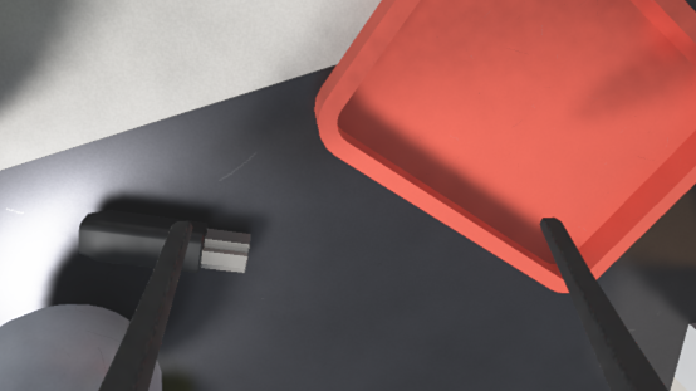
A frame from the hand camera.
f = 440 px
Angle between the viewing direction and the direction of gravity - 28°
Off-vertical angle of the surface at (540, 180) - 90°
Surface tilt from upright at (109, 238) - 89°
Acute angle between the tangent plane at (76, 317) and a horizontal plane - 75°
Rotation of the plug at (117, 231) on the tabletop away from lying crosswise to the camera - 13°
